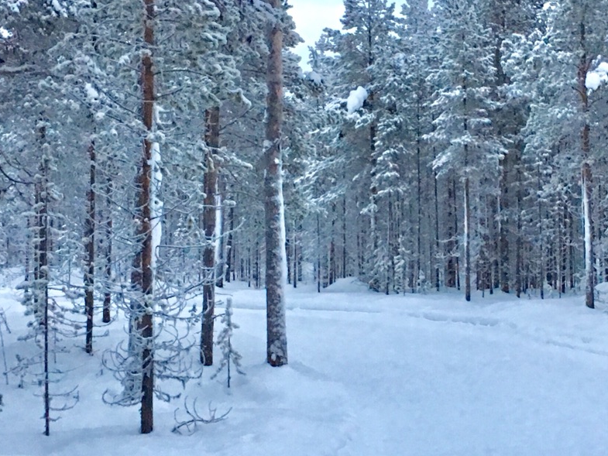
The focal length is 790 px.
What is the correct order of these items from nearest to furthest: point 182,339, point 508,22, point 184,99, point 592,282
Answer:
point 182,339 < point 184,99 < point 592,282 < point 508,22

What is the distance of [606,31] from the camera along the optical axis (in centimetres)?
2787

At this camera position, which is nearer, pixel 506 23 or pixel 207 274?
pixel 207 274

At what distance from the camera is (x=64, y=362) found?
17697 millimetres

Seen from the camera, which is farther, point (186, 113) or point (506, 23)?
point (506, 23)

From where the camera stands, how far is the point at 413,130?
44.9 m

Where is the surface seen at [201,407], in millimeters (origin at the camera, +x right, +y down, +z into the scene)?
(-1569, 2838, 12618)

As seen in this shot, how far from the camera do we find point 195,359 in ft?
43.8

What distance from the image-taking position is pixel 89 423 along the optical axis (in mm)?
12220

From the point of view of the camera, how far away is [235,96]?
21.6 metres

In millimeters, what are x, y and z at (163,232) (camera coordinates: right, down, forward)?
(-2322, 85, 13710)

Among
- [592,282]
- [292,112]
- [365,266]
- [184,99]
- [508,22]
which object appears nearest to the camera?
[184,99]

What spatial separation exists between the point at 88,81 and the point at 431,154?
30.9 metres

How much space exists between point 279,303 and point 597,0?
62.6ft

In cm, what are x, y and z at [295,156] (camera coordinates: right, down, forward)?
(-19, -221, 2445)

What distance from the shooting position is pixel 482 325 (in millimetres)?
23678

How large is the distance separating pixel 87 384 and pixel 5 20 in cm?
798

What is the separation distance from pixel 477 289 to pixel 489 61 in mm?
13831

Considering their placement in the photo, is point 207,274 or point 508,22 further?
point 508,22

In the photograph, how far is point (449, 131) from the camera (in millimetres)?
35838

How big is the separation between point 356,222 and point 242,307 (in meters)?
27.8

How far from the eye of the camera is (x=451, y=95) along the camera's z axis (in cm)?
3544

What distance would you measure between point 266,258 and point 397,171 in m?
30.2
